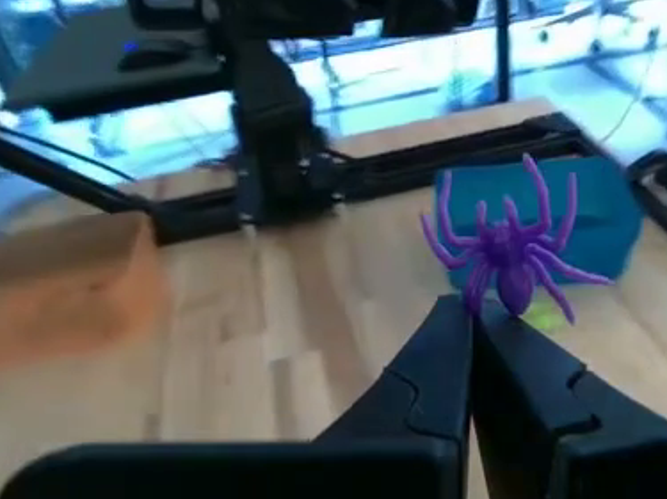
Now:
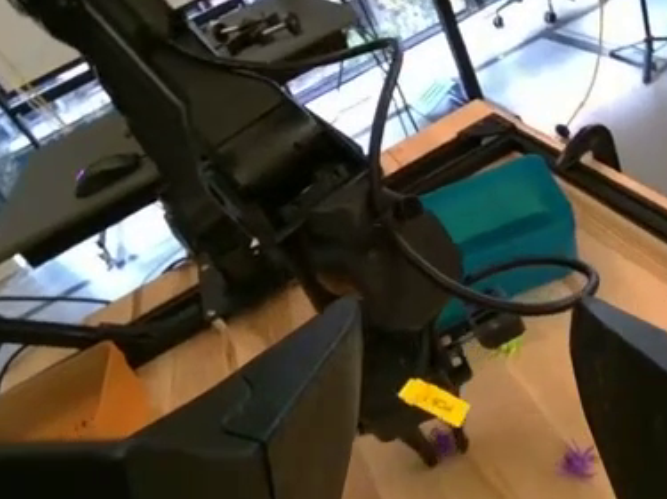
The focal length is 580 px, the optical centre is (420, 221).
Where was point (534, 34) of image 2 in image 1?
[574, 58]
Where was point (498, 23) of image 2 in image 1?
[543, 38]
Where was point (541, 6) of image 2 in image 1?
[589, 34]
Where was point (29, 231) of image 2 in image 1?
[60, 87]
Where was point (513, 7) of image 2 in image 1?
[561, 27]
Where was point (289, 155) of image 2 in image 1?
moved
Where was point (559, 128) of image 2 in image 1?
hidden
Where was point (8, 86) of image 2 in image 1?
out of view
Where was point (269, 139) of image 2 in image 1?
moved
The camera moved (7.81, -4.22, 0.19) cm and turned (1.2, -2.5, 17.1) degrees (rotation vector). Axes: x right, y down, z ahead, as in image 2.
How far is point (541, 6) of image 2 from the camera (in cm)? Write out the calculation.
In image 1: (589, 34)
Lens distortion: small
With the camera's turn undone = (589, 34) rotated by (-1.2, 2.5, -17.1) degrees = (554, 0)
Disparity in x = 554 − 541 = 13 px
Pixels from centre = 554 − 420 = 134 px
Depth = (focal length × move right − pixels from centre × move ahead) ÷ disparity = (580 × 7.81 − 134 × 0.19) ÷ 13 = (4529.8 − 25.46) ÷ 13 = 4504.34 ÷ 13 = 346.5 cm
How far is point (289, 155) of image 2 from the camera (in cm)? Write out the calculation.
In image 1: it moved, so can't triangulate
Depth ≈ 34.2 cm
